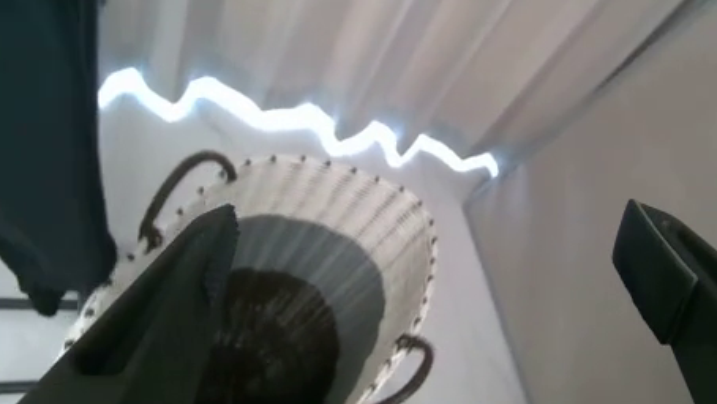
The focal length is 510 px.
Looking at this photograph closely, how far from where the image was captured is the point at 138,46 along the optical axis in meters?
1.073

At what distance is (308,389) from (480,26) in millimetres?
826

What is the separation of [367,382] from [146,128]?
830 millimetres

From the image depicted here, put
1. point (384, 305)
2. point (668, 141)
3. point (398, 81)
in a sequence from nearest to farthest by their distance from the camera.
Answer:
point (384, 305) → point (668, 141) → point (398, 81)

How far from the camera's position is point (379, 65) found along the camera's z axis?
3.844ft

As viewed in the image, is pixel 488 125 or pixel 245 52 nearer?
pixel 245 52

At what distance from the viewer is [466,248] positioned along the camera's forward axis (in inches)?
52.61

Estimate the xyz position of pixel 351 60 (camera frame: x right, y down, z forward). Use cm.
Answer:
(-1.2, -31.6, 116.3)

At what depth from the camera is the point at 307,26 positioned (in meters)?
1.080

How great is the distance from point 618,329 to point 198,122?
3.382 ft

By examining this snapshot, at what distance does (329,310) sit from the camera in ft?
3.078

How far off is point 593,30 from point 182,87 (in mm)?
923

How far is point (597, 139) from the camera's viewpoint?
1.147 metres

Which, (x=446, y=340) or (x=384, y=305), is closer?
(x=384, y=305)

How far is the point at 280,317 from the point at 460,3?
0.727 metres

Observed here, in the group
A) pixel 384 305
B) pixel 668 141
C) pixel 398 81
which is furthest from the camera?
pixel 398 81

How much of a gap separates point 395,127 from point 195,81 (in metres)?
0.497

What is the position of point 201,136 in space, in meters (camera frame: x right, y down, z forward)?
(-0.358, -0.151, 1.211)

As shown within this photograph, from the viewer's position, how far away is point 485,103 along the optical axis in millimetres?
1301

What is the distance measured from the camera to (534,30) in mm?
1124

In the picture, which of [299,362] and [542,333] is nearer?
[299,362]

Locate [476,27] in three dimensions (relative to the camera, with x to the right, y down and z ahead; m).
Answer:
(0.258, -0.378, 1.108)

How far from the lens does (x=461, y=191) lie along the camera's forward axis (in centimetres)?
143.6
